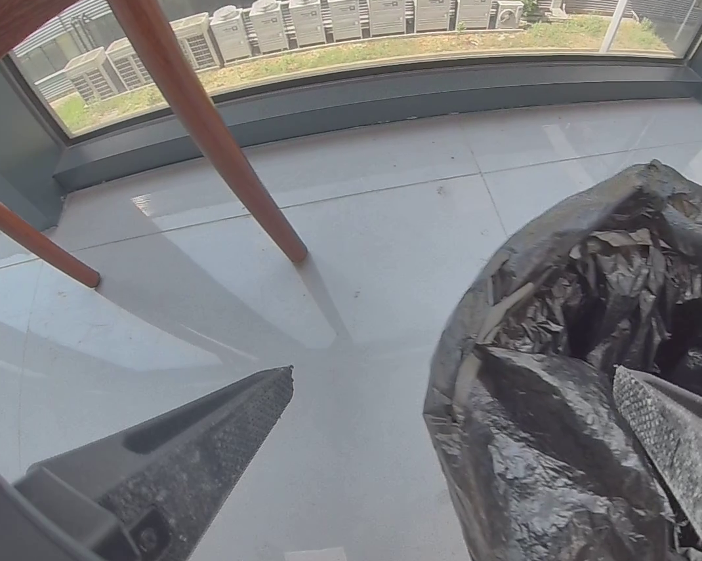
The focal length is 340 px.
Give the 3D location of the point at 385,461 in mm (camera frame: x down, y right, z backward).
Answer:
(196, 29, -358)

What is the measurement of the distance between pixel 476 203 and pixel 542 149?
0.562ft

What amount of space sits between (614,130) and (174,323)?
79.2cm

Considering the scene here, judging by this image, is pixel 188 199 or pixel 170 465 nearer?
pixel 170 465

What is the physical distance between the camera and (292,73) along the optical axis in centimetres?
52.9

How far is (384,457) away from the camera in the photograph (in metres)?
0.360

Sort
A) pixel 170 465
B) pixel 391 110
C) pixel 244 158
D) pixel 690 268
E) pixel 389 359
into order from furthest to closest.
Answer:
1. pixel 391 110
2. pixel 389 359
3. pixel 244 158
4. pixel 690 268
5. pixel 170 465

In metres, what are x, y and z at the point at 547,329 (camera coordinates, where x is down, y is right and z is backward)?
(0.029, 0.097, -0.155)

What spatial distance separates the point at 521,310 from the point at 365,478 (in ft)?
0.948

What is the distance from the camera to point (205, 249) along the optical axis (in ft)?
1.624

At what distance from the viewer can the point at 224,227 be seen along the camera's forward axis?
1.654ft

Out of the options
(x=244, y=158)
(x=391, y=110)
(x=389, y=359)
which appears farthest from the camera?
(x=391, y=110)

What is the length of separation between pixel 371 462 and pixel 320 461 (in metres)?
0.055

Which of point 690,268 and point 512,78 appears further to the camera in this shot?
point 512,78

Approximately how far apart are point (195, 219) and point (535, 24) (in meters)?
0.666

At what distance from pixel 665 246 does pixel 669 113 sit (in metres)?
0.672

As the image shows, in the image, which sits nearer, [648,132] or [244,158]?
[244,158]

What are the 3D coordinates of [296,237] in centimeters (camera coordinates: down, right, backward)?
(-5.1, -6.8, -42.5)

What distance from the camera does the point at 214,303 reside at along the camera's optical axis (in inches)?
18.13

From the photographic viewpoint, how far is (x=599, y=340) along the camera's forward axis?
163mm

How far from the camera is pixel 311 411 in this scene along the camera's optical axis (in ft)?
1.285

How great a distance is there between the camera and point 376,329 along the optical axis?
1.358 ft

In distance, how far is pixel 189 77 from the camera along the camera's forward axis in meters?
0.200
